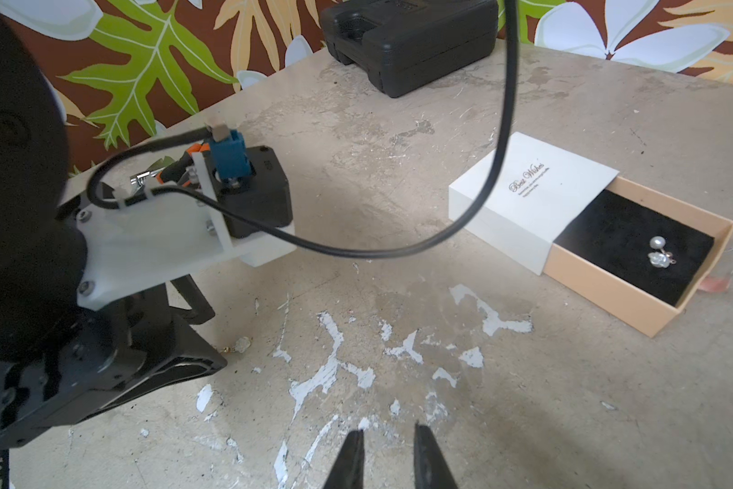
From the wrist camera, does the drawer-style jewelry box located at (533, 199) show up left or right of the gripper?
right
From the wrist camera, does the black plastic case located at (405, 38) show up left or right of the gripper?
right
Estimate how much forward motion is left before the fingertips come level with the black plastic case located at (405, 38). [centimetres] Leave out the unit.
40
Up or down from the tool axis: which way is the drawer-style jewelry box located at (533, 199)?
up
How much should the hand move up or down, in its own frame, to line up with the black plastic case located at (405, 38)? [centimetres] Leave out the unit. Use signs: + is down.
-16
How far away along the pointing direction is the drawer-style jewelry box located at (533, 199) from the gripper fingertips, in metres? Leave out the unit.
0.17
